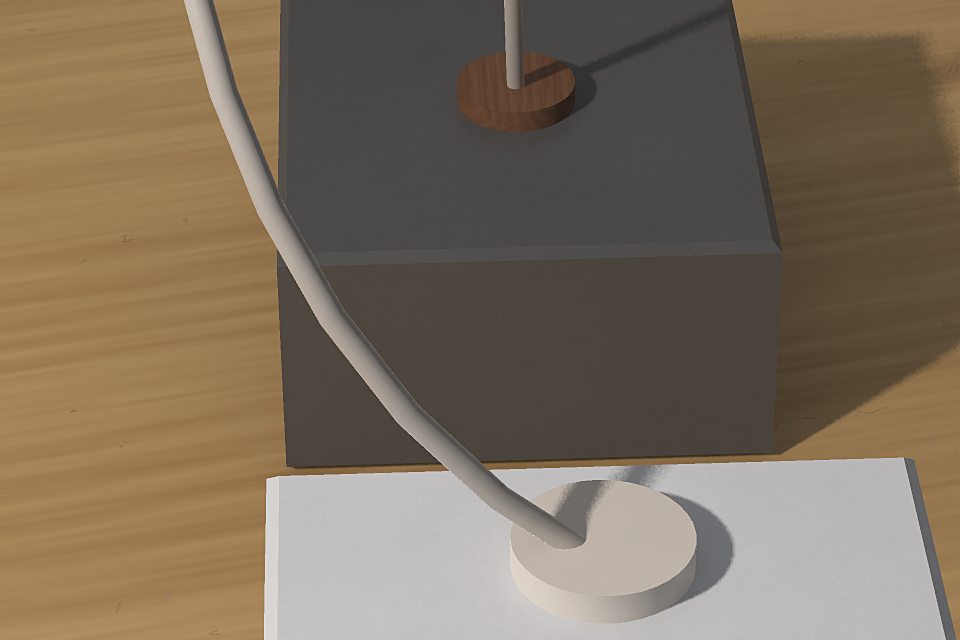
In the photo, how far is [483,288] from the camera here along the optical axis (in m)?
0.712

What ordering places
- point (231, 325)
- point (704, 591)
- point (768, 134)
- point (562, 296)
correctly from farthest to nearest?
point (768, 134)
point (231, 325)
point (562, 296)
point (704, 591)

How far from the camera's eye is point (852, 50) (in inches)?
34.65

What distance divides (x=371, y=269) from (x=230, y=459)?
0.061 m

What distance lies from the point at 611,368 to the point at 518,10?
0.078m

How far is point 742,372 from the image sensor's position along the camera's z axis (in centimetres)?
72.7

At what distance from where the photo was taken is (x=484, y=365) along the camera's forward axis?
0.723m

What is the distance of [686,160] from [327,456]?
0.099 meters

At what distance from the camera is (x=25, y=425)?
0.752 meters

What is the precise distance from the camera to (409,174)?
73.1 cm

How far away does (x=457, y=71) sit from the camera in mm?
766

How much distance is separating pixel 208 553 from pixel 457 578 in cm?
22.5

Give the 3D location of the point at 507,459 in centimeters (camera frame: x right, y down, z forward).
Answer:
(0.6, 3.0, 73.7)

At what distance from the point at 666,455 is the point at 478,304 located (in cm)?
5.7

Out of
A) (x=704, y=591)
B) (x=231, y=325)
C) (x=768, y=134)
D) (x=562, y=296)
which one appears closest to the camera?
(x=704, y=591)

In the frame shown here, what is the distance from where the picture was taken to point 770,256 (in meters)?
0.710

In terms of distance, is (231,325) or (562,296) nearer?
(562,296)

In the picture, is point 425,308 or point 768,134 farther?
point 768,134

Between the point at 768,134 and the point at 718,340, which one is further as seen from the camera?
the point at 768,134

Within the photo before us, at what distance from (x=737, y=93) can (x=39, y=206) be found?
0.175 meters

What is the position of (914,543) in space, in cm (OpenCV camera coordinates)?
(6.3, 3.2, 50.3)

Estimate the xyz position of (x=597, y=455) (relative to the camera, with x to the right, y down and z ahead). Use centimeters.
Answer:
(2.5, 2.9, 73.8)

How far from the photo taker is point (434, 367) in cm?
72.3
